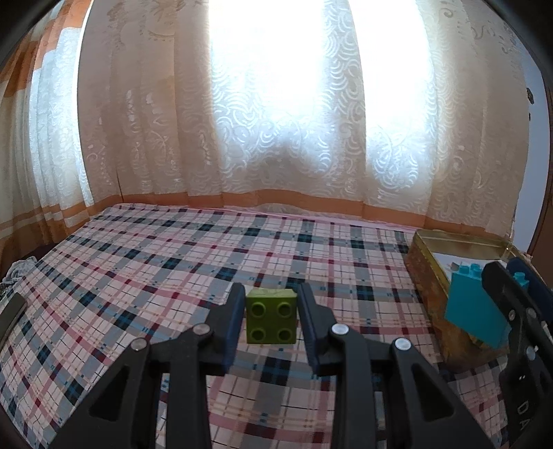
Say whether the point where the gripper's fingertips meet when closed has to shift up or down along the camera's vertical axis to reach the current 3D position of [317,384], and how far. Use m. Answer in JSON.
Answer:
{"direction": "down", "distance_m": 0.082}

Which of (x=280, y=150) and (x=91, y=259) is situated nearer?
(x=91, y=259)

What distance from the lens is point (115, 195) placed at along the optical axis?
46.9 cm

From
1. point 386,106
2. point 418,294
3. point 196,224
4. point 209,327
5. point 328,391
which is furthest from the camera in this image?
point 196,224

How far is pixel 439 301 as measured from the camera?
6.37 inches

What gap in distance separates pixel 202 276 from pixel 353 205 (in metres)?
0.29

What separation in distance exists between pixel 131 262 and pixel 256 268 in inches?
7.48

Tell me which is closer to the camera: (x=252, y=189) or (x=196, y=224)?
(x=196, y=224)

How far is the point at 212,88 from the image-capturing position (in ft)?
0.94

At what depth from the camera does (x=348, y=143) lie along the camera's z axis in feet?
1.01

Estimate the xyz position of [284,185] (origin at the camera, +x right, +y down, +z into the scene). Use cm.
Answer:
(2.9, -10.0, 40.9)

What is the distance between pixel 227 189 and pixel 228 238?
0.12 metres

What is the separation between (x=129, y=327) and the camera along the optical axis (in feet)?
0.56

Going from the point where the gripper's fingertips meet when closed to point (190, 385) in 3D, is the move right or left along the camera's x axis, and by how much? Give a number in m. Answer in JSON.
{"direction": "left", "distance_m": 0.024}

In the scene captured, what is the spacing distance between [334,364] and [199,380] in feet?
0.16

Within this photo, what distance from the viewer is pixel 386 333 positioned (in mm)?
171

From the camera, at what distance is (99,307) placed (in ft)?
0.60

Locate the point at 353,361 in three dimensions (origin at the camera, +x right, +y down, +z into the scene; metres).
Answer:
(0.029, 0.043, 0.060)

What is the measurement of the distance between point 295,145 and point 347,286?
0.866 ft

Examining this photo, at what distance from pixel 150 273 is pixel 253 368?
18.7 centimetres

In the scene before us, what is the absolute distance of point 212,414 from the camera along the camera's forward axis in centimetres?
11.0

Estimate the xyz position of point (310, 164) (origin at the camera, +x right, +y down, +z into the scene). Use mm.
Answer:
(71, -129, 360)

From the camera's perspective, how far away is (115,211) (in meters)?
0.44

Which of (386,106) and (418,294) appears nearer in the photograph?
(418,294)

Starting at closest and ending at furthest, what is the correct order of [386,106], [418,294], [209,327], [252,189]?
1. [209,327]
2. [418,294]
3. [386,106]
4. [252,189]

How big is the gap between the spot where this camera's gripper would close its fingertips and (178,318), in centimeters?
12.0

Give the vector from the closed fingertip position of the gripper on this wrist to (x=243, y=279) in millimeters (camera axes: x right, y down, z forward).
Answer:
(-32, 16, 116)
